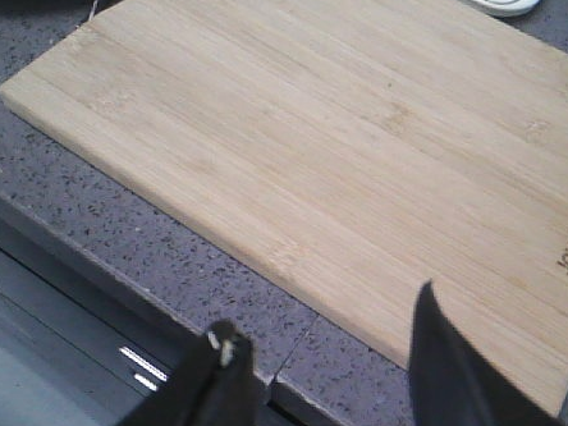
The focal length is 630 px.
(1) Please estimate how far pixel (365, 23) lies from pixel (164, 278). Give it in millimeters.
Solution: Somewhere around 208 mm.
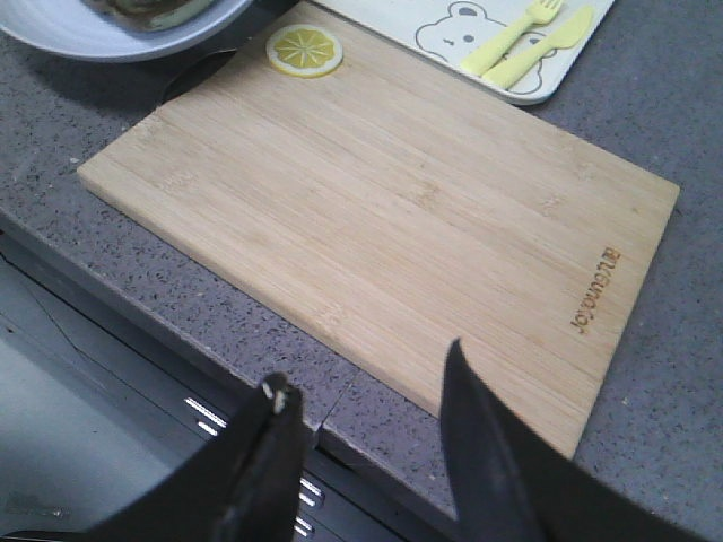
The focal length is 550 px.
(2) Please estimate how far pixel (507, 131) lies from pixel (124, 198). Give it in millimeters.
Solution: Somewhere around 266 mm.
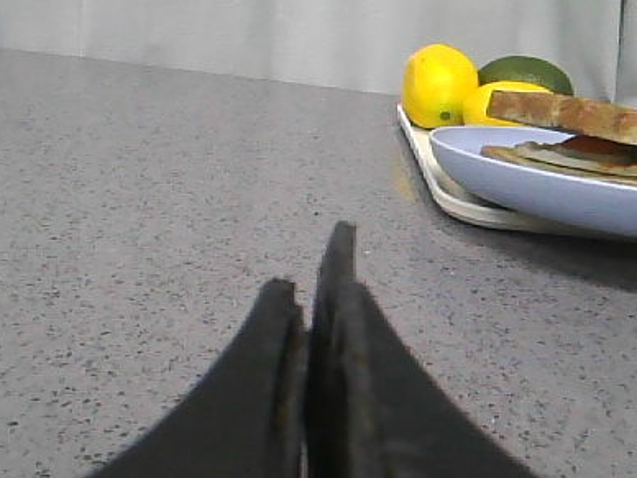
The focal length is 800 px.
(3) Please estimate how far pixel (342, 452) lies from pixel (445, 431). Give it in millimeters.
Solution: Somewhere around 12 mm.
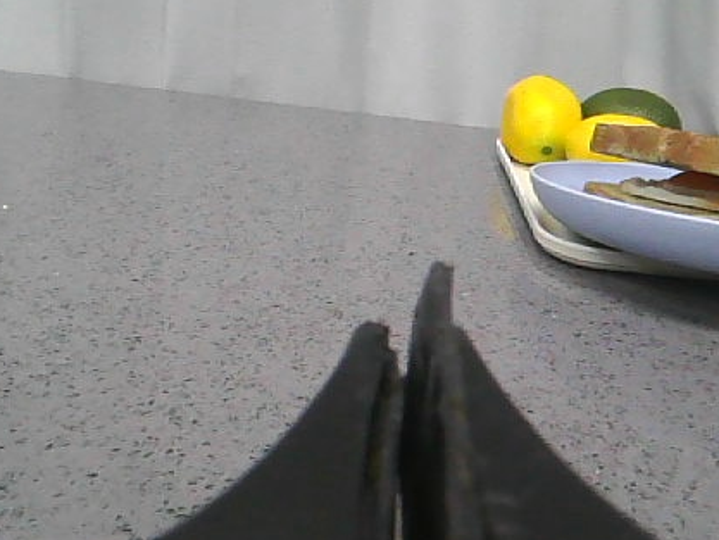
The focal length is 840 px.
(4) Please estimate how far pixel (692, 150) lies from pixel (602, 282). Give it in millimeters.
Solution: Somewhere around 85 mm.
